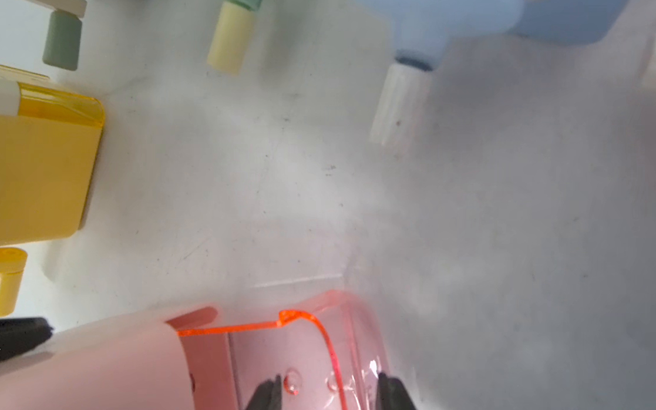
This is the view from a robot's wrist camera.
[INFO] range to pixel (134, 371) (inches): 4
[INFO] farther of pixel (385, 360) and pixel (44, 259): pixel (44, 259)
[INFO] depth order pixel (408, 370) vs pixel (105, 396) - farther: pixel (408, 370)
